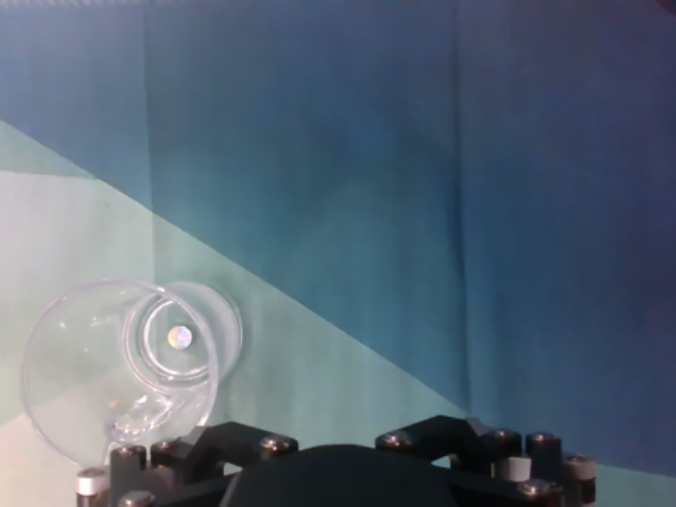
Say the depth of pixel column 103, row 275. Tell me briefly.
Answer: 0.409 metres.
What's the distance from my viewpoint to pixel column 489, row 59? Tell me briefly.
Answer: 0.411 metres, roughly.
Guess how far pixel column 124, row 355 is from the lens. Tell me briefly.
Answer: About 0.409 metres from the camera.
Give me the depth of pixel column 624, row 83. Tell me briefly.
Answer: Roughly 0.411 metres.
Give me the depth of pixel column 233, row 233. Tell me briefly.
Answer: 0.410 metres, roughly.
Range to pixel column 538, row 417? Tell me briefly.
Answer: It's about 0.413 metres away.
What's the depth of pixel column 433, row 220 in this frame? Tell me briefly.
Answer: 0.411 metres from the camera.
